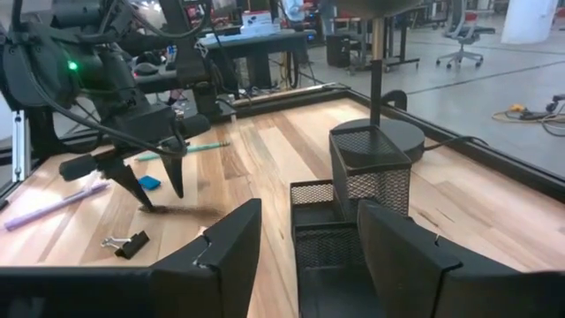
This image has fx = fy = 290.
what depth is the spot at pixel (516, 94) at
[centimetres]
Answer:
308 centimetres.
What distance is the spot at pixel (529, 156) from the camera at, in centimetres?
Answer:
201 centimetres.
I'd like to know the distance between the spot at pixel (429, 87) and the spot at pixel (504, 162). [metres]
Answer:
3.77 metres.
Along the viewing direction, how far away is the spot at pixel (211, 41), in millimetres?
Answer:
1180 millimetres.
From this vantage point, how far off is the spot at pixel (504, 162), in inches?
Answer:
15 inches.
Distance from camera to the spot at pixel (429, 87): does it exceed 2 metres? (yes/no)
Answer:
Yes.
